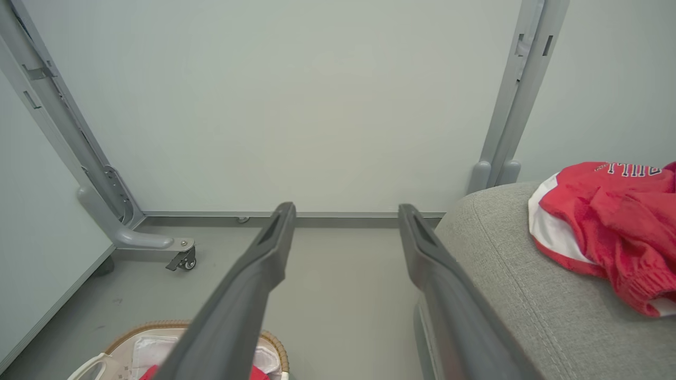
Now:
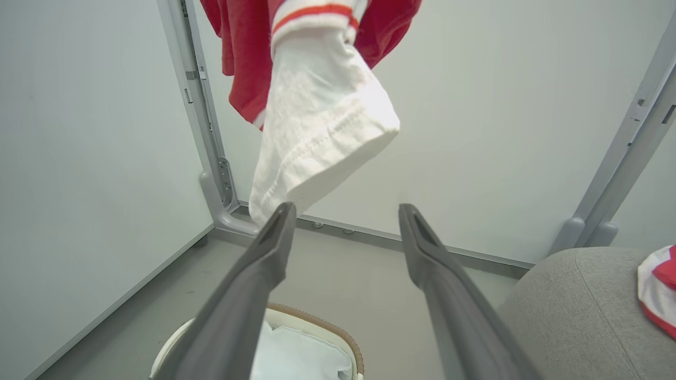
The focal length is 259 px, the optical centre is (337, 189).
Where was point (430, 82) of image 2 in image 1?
[317, 41]
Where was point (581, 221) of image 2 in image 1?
[487, 164]
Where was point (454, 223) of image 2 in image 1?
[375, 188]
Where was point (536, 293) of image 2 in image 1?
[444, 244]
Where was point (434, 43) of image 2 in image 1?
out of view
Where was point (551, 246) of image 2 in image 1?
[466, 192]
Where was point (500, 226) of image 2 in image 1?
[417, 183]
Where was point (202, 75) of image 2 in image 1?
[52, 71]
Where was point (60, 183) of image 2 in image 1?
out of view
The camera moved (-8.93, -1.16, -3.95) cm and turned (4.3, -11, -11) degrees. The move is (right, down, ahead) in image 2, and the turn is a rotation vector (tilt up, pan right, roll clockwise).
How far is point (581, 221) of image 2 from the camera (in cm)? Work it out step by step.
Match in image 1: (487, 164)
Lens distortion: too large to triangulate
Depth: about 56.0 cm
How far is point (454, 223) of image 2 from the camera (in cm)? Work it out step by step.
Match in image 1: (375, 188)
Lens distortion: small
Corrected for the turn = (375, 188) rotated by (-4.3, 11, 11) degrees = (425, 220)
Disparity in x = 425 - 454 = -29 px
Pixels from centre = 425 - 337 = 88 px
Depth = (focal length * move right - pixels from centre * move ahead) / disparity = (259 * (-8.93) - 88 * (-3.95)) / (-29) = (-2312.87 - (-347.6)) / (-29) = -1965.27 / (-29) = 67.8 cm
